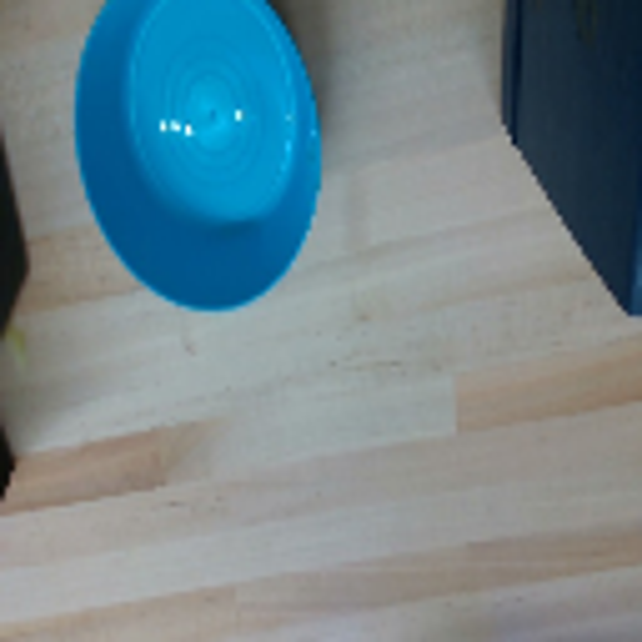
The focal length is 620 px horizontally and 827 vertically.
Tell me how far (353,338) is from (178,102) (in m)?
0.140

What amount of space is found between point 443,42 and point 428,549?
0.808 feet

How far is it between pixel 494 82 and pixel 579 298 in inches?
4.29

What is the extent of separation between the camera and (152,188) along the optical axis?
1.109 feet

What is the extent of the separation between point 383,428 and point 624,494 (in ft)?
0.534

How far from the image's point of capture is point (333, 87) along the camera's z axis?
0.323 m

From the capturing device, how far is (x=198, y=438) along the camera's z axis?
0.394m

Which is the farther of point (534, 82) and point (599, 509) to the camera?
point (599, 509)

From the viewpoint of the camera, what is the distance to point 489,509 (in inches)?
16.18

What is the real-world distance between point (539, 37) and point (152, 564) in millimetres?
340

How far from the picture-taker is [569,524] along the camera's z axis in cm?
41.5

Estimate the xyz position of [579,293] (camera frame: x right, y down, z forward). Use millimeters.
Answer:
(148, -11, 358)

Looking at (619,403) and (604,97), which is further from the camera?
(619,403)

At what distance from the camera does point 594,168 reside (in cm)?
22.8

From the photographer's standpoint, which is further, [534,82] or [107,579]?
[107,579]

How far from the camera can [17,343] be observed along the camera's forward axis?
371 millimetres

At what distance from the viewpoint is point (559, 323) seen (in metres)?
0.365

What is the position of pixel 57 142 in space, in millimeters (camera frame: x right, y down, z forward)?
(-141, -71, 334)

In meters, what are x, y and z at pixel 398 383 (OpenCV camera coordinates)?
(0.047, 0.030, 0.380)

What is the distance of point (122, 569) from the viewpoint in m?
0.429

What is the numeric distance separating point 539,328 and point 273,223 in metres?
0.163
